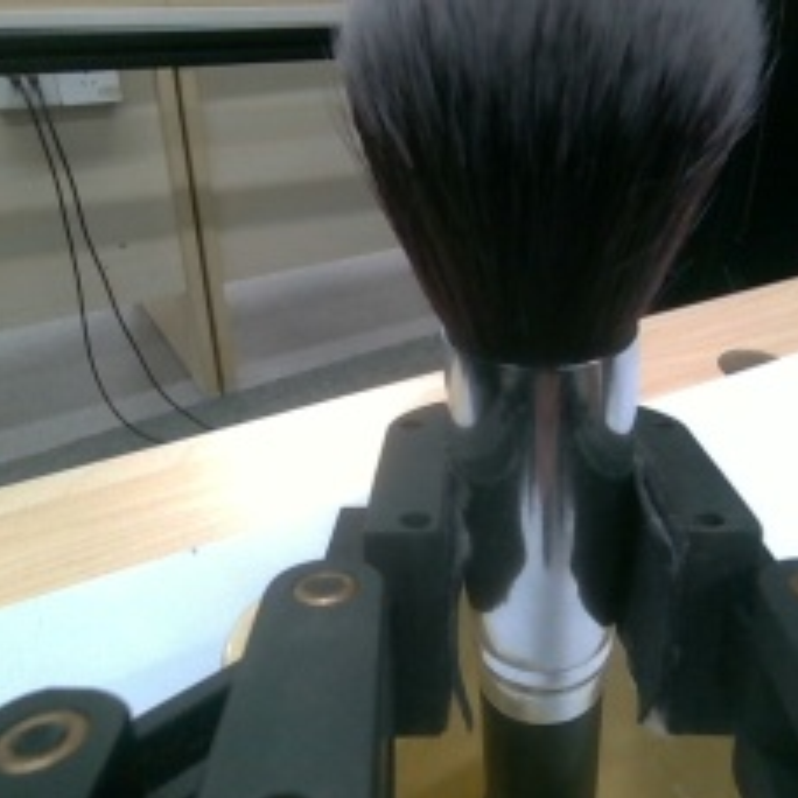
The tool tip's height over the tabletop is 5.9 inches.
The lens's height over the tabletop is 8.8 inches.
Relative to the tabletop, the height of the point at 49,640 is 0.0 inches.
